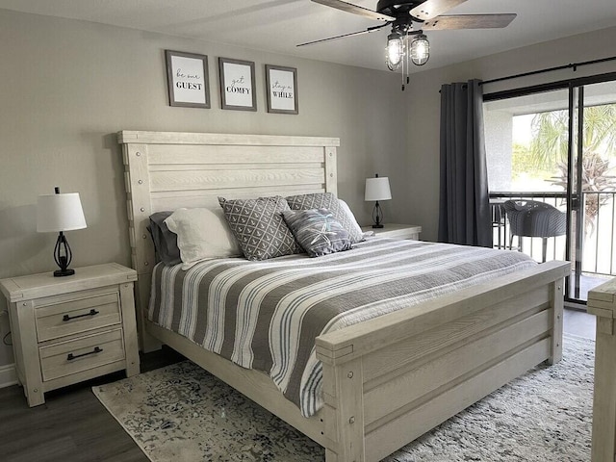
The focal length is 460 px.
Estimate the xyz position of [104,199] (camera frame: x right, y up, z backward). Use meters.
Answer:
(-1.41, 0.22, -3.19)

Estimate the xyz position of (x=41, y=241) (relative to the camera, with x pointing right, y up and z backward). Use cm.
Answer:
(-172, -7, -297)

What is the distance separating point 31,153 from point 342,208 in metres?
2.20

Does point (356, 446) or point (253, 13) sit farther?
point (253, 13)

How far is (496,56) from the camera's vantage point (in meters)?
4.34

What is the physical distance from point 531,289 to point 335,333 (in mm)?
1408

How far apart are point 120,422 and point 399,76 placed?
433cm

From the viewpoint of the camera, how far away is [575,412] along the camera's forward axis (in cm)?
230

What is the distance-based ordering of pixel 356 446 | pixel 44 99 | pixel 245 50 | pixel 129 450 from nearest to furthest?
1. pixel 356 446
2. pixel 129 450
3. pixel 44 99
4. pixel 245 50

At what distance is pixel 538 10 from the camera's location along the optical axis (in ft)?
10.6

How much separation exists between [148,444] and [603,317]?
197 centimetres

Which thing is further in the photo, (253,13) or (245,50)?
(245,50)

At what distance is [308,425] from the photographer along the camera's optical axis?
6.15ft

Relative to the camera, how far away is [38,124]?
2916 mm

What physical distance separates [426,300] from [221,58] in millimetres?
2596

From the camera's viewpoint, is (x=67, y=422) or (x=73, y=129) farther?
(x=73, y=129)

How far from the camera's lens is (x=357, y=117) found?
15.5 ft

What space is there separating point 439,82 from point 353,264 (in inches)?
117

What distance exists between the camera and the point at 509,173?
14.6ft

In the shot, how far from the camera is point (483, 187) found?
4449mm

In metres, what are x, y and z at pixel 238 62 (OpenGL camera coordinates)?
(-0.57, 1.38, -3.75)

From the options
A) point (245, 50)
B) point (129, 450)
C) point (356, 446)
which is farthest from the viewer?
point (245, 50)

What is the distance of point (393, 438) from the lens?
1922mm
